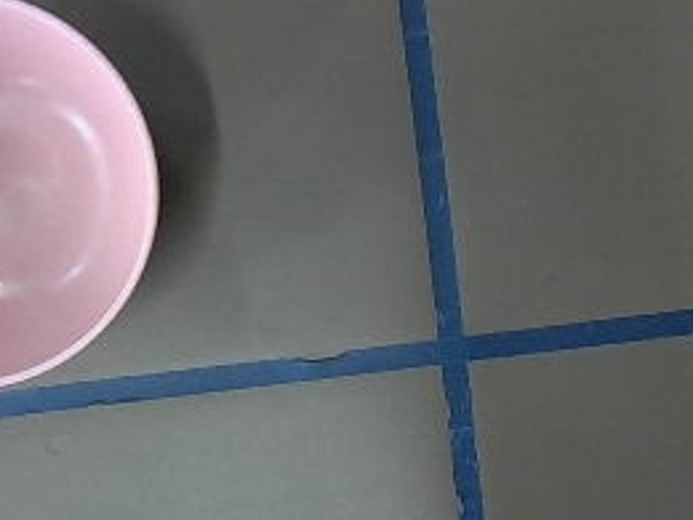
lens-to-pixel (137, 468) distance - 19.0 in.
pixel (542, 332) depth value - 18.5 in.
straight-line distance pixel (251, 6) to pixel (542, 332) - 6.5 in.
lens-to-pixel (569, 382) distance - 18.5 in.
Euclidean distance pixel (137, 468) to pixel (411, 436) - 4.2 in.
